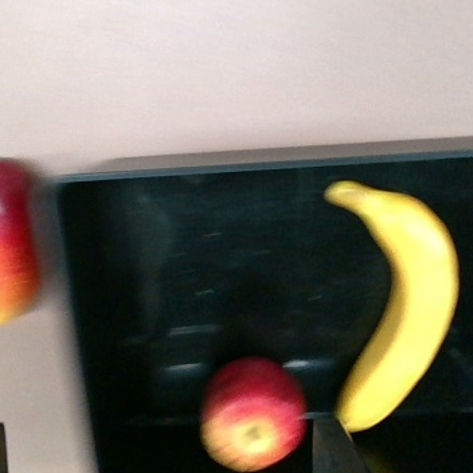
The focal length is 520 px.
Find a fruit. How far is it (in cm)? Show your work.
Location: (253, 425)
Edge pixels: (253, 358), (253, 470)
Size in the image = 470 - 358 = 112 px
Real size ≈ 7.9 cm
Distance from the camera = focal length × real size / size in the image = 520 × 7.9 / 112 = 36.7 cm
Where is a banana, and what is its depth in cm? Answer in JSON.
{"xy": [414, 239], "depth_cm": 32.2}
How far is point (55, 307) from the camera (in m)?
0.40
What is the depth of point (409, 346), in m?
0.35
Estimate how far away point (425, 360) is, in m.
0.35
